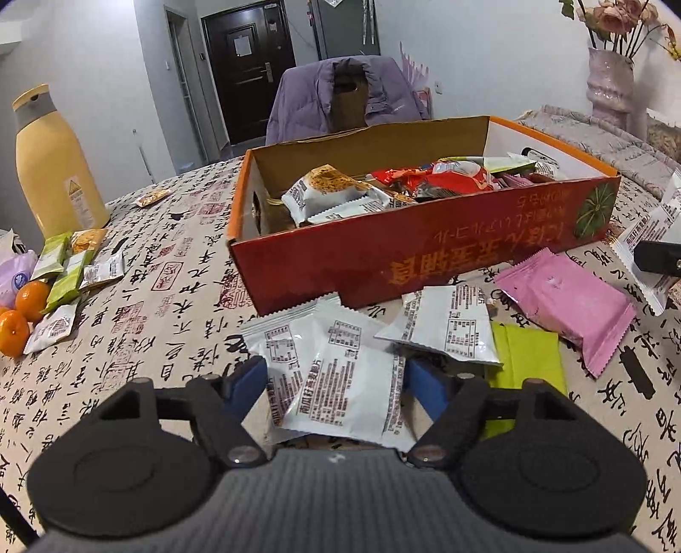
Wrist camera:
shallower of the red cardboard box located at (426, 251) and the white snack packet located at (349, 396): white snack packet
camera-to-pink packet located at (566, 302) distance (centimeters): 15.9
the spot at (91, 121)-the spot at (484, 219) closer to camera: spot at (484, 219)
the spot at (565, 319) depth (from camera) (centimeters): 15.1
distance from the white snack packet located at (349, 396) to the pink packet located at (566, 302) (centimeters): 14.3
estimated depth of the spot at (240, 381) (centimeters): 11.1
